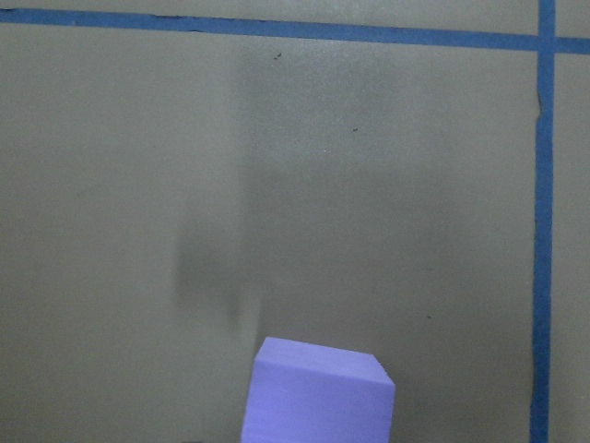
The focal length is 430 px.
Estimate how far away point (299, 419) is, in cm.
17.6
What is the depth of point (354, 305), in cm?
23.9
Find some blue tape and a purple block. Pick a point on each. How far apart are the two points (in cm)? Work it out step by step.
Blue tape: pixel (296, 29), depth ≈ 25.7 cm
Purple block: pixel (314, 394), depth ≈ 17.8 cm
Gap across the image ≈ 18.8 cm
Depth gap = 25.7 - 17.8 = 7.9 cm
Total distance = sqrt(gap across the image^2 + depth gap^2) = sqrt(18.8^2 + 7.9^2) = 20.4 cm
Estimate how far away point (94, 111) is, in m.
0.256
